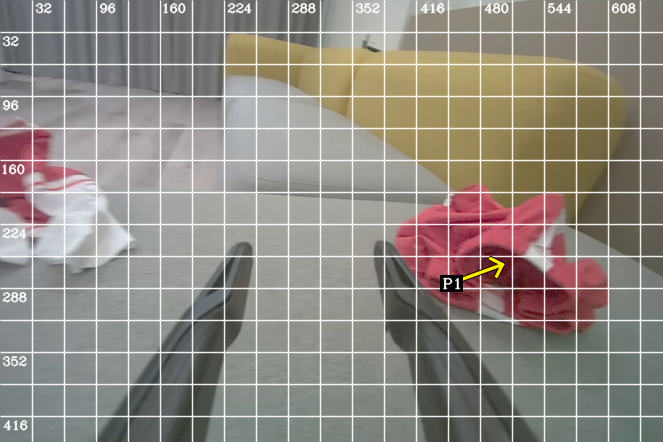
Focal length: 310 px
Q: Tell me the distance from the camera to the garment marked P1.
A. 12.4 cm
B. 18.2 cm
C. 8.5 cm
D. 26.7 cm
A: D
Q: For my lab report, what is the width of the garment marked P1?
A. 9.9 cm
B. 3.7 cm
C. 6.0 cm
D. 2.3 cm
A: A
